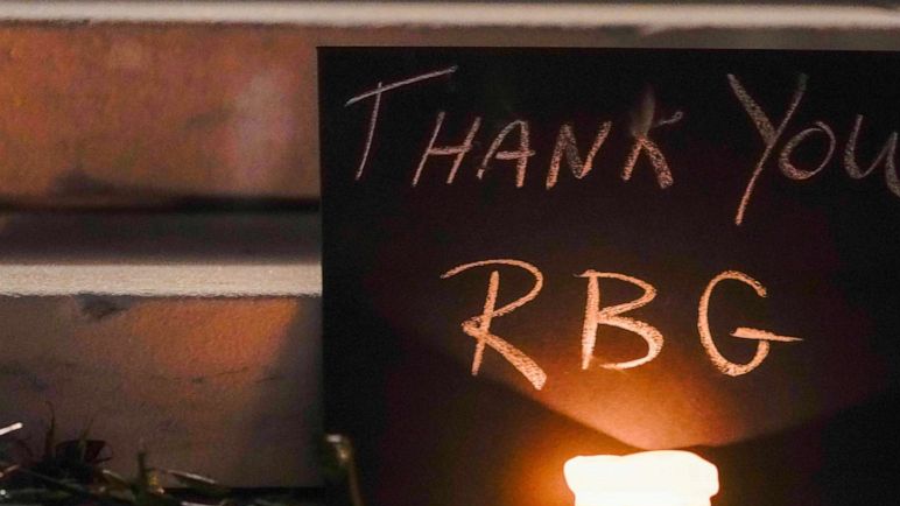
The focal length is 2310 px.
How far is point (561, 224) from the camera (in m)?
1.352
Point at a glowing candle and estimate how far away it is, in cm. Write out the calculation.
Position in the image: (642, 501)
Opposite edges: (575, 501), (710, 503)
Size in the image = √((710 − 575)² + (503 − 501)²) = 135 px
Physical size ≈ 7.4 cm
Distance = focal length × physical size / size in the image = 2310 × 7.4 / 135 = 126.6 cm
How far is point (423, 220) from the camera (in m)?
1.346
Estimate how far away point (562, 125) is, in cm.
136.2
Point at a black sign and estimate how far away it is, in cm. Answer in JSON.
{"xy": [637, 281], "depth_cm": 134.9}
